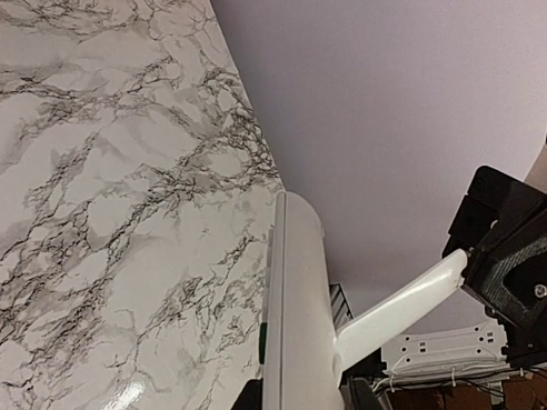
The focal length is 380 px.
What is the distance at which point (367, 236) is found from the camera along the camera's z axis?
0.737 m

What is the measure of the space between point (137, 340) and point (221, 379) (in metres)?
0.142

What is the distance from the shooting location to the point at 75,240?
35.0 cm

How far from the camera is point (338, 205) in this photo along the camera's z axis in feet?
2.440

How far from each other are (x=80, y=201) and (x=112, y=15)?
0.277 m

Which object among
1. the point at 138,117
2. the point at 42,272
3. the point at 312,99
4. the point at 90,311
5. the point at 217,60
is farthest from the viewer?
the point at 312,99

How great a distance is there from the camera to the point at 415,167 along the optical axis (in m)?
0.652

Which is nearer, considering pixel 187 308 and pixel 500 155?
pixel 187 308

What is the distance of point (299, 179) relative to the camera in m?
0.763

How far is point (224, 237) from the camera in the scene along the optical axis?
54.9 centimetres

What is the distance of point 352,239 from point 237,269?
11.65 inches

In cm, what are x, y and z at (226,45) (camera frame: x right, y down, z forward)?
(-9.6, -31.1, 68.5)

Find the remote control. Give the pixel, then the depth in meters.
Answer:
(302, 349), 0.081 meters

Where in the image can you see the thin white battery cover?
[403,310]

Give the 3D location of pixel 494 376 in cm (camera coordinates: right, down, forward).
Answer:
(48.8, 39.0, 68.1)

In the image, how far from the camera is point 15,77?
0.320 m

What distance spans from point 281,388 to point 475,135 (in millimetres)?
641

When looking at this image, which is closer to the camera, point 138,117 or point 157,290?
point 157,290

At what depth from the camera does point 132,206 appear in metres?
0.425
